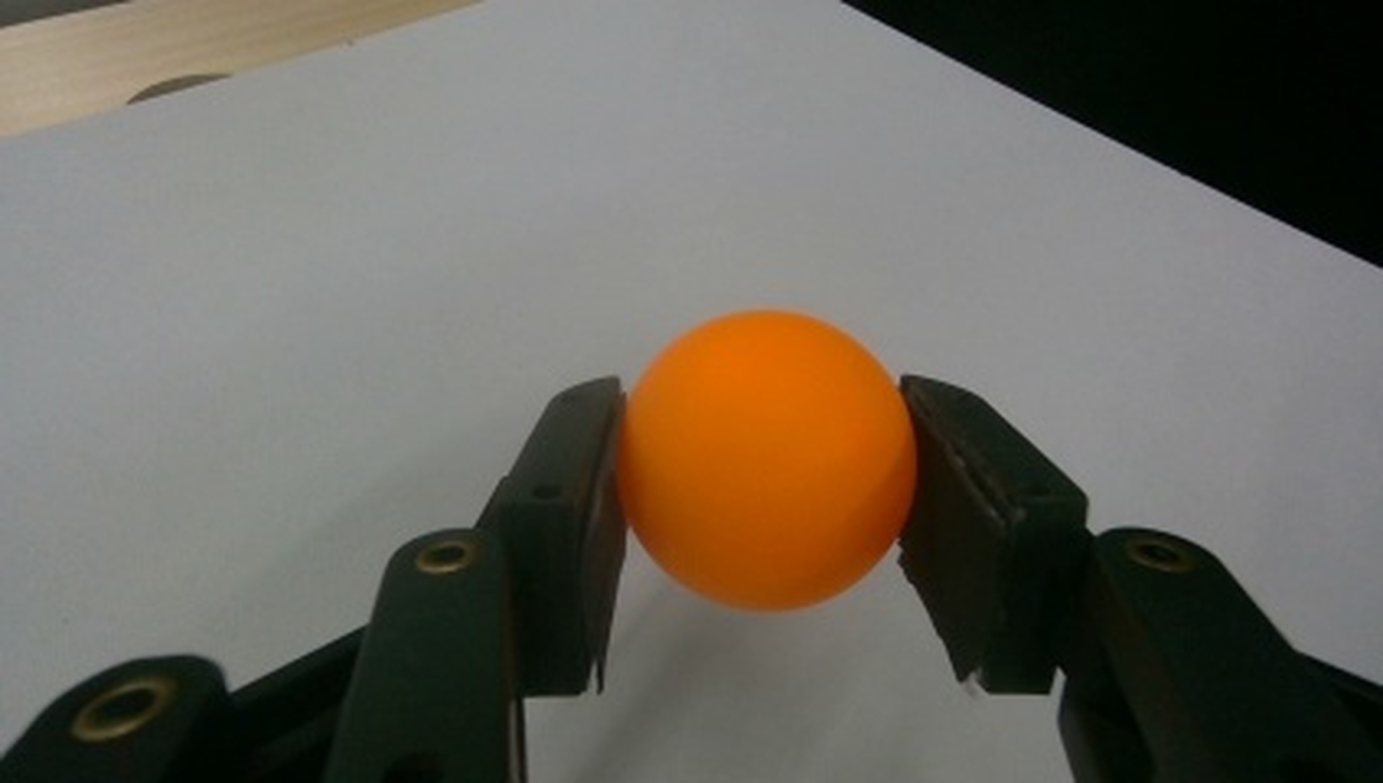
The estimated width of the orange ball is 3.3 centimetres.
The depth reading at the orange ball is 7.0 centimetres.
